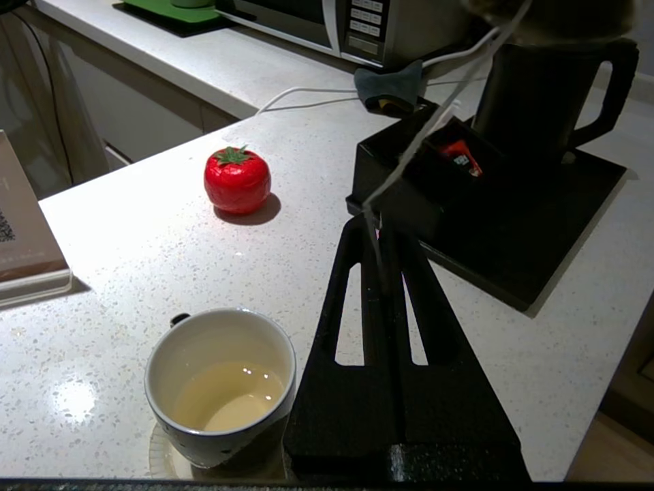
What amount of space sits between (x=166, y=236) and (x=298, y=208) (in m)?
0.156

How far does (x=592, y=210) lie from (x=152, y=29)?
956mm

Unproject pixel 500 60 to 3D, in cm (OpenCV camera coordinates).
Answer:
(20.6, -21.9, 52.0)

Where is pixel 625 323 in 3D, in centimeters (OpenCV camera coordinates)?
(30.1, 7.9, 43.4)

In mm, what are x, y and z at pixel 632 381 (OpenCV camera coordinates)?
(855, 380, 1199)

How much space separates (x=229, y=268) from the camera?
1.527 ft

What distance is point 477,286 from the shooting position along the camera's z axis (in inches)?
18.00

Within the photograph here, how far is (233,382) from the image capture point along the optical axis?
1.067 feet

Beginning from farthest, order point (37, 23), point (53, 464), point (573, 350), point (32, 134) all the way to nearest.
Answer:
point (32, 134)
point (37, 23)
point (573, 350)
point (53, 464)

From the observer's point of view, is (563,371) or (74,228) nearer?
(563,371)

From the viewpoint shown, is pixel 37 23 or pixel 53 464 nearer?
pixel 53 464

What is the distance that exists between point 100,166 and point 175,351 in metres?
1.458

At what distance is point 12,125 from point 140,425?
1.604m

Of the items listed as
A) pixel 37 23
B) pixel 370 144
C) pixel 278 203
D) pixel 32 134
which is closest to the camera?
pixel 370 144

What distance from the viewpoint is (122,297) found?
430mm

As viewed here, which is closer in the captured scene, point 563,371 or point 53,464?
point 53,464

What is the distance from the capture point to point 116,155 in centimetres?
138.8

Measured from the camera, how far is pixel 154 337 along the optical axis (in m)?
0.399

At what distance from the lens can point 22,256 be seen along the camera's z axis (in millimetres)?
418

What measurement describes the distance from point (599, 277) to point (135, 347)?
48.1 centimetres

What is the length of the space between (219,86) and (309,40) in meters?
0.208

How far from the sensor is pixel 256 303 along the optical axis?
0.431m

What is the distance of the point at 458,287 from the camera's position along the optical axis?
1.507 ft
